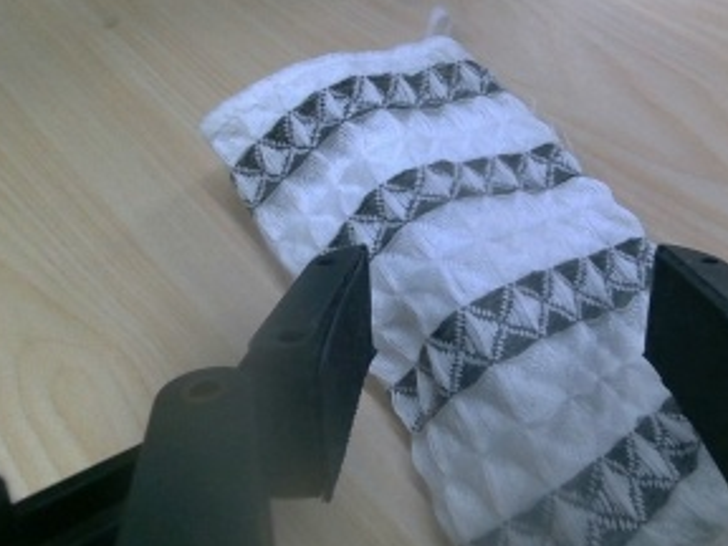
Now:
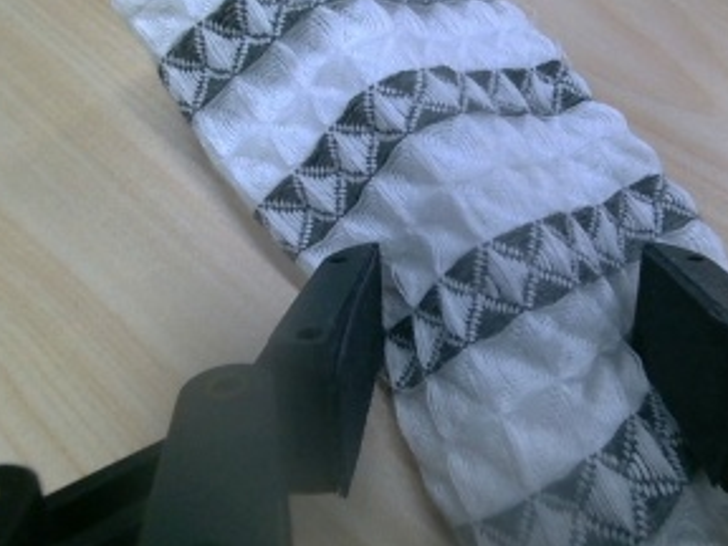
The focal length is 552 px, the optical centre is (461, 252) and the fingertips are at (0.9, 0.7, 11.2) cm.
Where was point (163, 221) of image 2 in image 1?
[228, 291]
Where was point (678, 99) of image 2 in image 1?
[697, 169]
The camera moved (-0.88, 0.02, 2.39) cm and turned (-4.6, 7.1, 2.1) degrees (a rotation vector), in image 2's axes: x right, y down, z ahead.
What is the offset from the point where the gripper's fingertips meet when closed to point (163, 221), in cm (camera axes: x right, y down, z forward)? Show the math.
Same point in image 1: (228, 291)
Lens distortion: too large to triangulate
Estimated depth ≈ 12.1 cm
Right of the camera = (x - centre x) * depth / focal length = (163 - 461) * 12.1 / 552 = -6.5 cm
Down from the camera = (y - centre y) * depth / focal length = (221 - 252) * 12.1 / 552 = -0.7 cm
Offset = (right, down, depth) - fingertips = (-6.5, -0.7, 12.1) - (0.9, 0.7, 11.2) = (-7.4, -1.4, 0.9) cm
Between the fingers? no
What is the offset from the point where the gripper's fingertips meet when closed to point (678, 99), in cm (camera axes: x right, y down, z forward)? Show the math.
Same point in image 1: (697, 169)
Lens distortion: small
With the camera's turn undone = (697, 169) rotated by (4.6, -7.1, -2.1) degrees = (619, 120)
Shift in x = 619 - 678 = -59 px
Pixels from centre = 619 - 461 = 158 px
Depth = (focal length * move right - pixels from centre * move ahead) / shift = (552 * (-0.88) - 158 * 2.39) / (-59) = (-485.76 - 377.62) / (-59) = -863.38 / (-59) = 14.6 cm
Right of the camera = (x - centre x) * depth / focal length = (678 - 461) * 14.6 / 552 = 5.7 cm
Down from the camera = (y - centre y) * depth / focal length = (99 - 252) * 14.6 / 552 = -4.0 cm
Offset = (right, down, depth) - fingertips = (5.7, -4.0, 14.6) - (0.9, 0.7, 11.2) = (4.8, -4.7, 3.4) cm
Between the fingers? no
